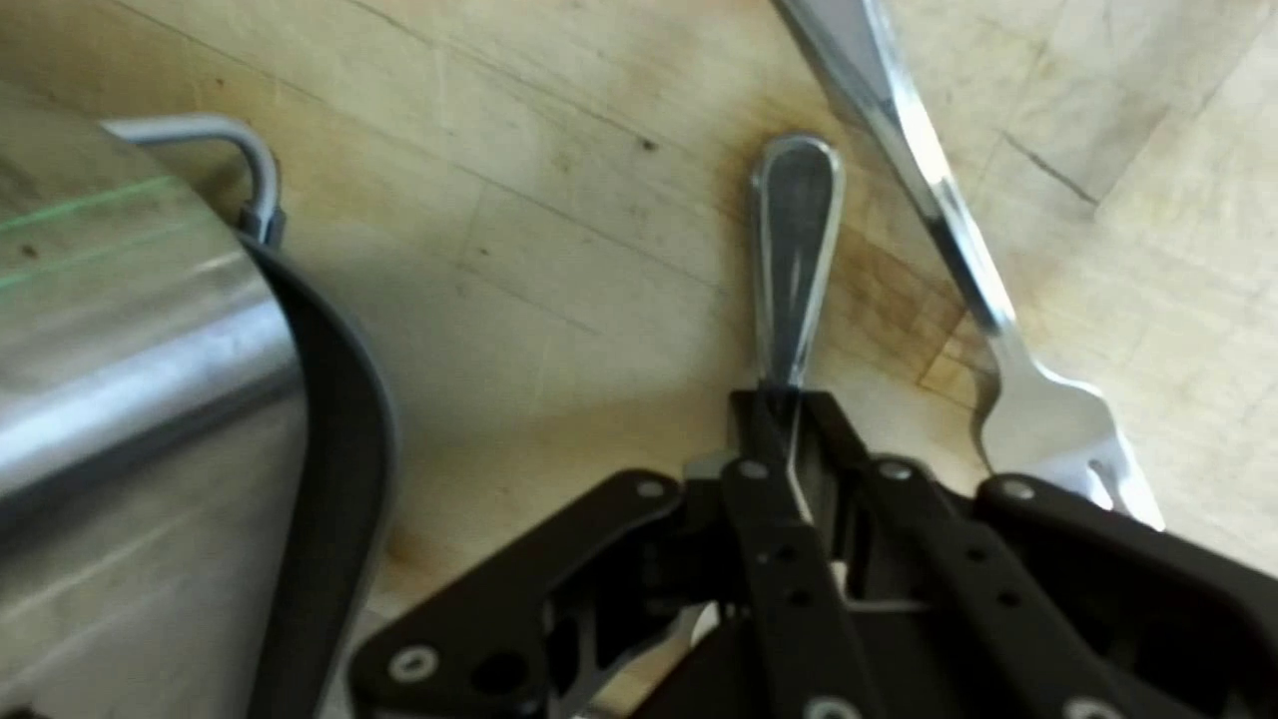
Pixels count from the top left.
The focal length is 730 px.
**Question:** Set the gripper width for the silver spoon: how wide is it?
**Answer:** 0.6 inches

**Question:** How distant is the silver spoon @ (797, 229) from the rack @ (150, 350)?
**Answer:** 4.6 inches

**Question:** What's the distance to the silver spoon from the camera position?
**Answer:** 6.1 inches

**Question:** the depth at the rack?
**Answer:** 4.0 inches

